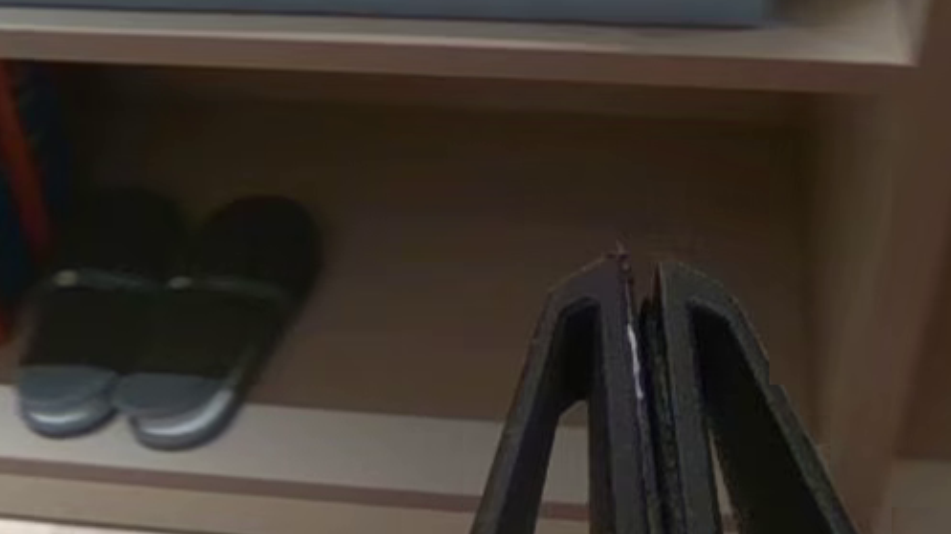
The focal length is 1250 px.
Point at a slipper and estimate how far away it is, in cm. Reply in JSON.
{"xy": [230, 303], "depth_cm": 98.2}
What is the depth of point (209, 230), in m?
1.05
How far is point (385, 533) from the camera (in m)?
0.92
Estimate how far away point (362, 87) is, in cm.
122.5
